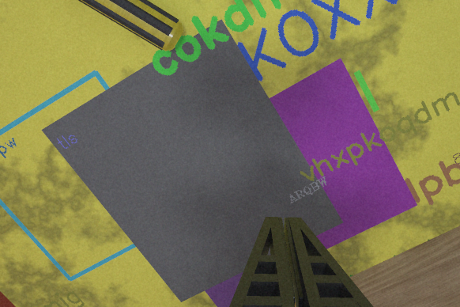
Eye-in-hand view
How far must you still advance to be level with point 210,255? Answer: 15.2 centimeters
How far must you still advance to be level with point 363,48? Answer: 14.5 centimeters
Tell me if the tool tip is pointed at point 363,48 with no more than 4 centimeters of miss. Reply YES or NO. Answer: NO
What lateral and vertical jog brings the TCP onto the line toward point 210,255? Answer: left: 3.7 centimeters; down: 11.8 centimeters
